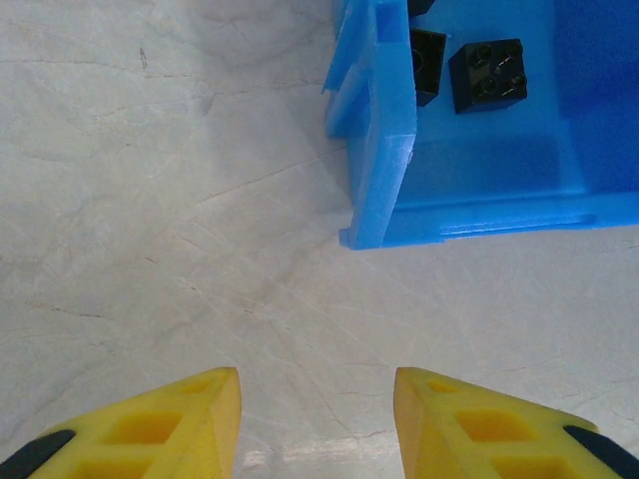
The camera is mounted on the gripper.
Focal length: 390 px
Based on this photo, what's the distance between point x=235, y=89 and point x=43, y=262 in mm?
138 mm
How far back from the lens is point x=235, y=89 in mm?
213 mm
Looking at this photo, what's the depth of point x=175, y=293 in mm?
212 mm
Please compare point x=372, y=199 and point x=124, y=241 and say which is nearer to the camera.
Point x=372, y=199
What's the length of the vector from point x=372, y=199 to point x=175, y=293 in mm?
129 mm
Point x=437, y=245 is how far from the camera in mm?
227 mm
